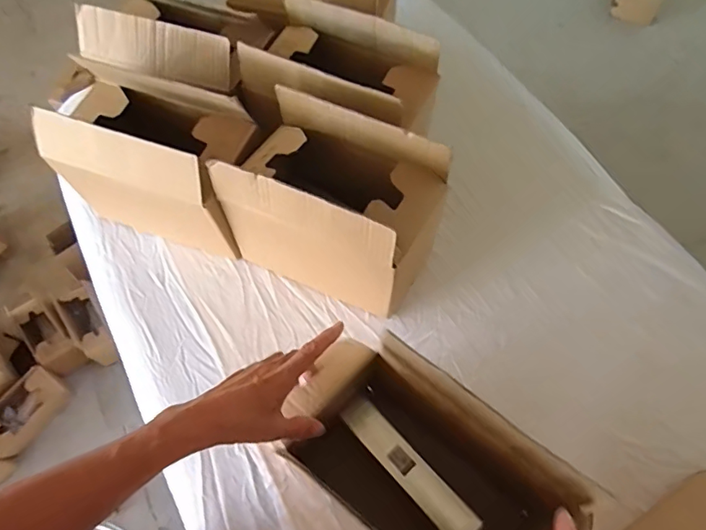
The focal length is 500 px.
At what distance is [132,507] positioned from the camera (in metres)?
1.160

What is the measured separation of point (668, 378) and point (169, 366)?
67.4 centimetres

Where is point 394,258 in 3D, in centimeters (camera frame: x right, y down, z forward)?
(4.5, -0.7, 54.0)

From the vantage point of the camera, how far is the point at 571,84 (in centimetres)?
186.1

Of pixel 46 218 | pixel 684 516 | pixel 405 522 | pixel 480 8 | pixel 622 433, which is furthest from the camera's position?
pixel 480 8

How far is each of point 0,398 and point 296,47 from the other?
1031mm

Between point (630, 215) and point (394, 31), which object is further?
point (630, 215)

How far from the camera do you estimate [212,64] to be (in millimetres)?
656

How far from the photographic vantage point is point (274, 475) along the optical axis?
594mm

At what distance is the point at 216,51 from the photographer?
0.637 m

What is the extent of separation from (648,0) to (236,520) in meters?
2.312

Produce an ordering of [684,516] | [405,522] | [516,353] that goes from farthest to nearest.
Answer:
[516,353] > [405,522] > [684,516]

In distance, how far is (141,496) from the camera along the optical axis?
1.176 meters

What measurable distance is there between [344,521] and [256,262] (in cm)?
36.3

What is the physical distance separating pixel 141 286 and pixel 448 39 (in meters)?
0.685

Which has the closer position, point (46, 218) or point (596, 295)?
point (596, 295)

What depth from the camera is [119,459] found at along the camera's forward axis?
0.364 meters

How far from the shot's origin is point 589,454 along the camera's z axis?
2.226 ft

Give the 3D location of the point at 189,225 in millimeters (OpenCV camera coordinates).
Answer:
(-361, -88, 1091)

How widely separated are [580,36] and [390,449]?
1.993 meters

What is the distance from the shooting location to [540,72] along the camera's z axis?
1.881 metres

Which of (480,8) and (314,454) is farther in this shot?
(480,8)

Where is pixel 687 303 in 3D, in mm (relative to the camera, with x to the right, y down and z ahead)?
(473, 54, 702)
